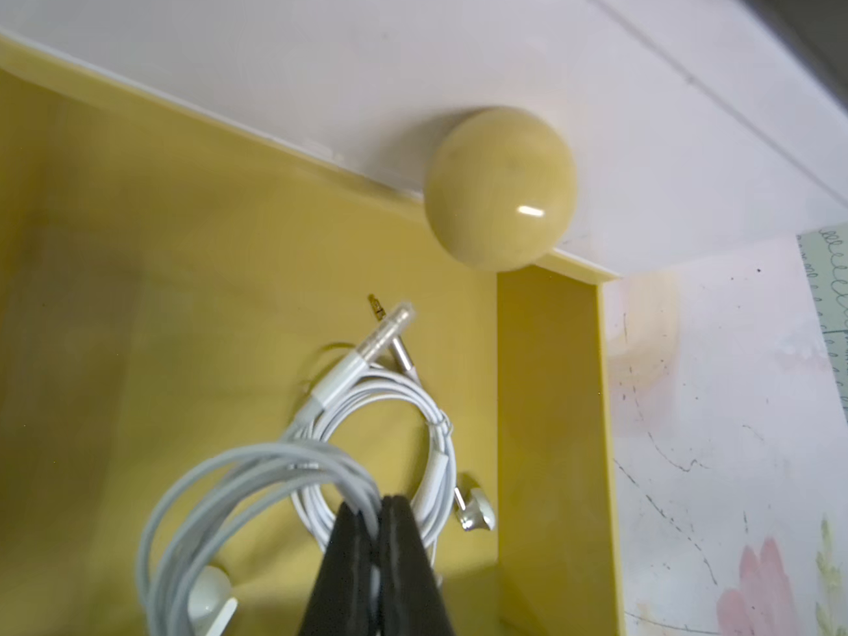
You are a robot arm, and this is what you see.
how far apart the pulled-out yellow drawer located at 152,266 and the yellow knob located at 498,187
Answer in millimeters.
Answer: It's about 118 millimeters.
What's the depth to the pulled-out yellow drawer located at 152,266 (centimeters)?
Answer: Somewhere near 14.4 centimeters.
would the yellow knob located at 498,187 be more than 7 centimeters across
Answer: No.
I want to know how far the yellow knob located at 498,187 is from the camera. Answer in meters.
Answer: I'd say 0.074 meters.
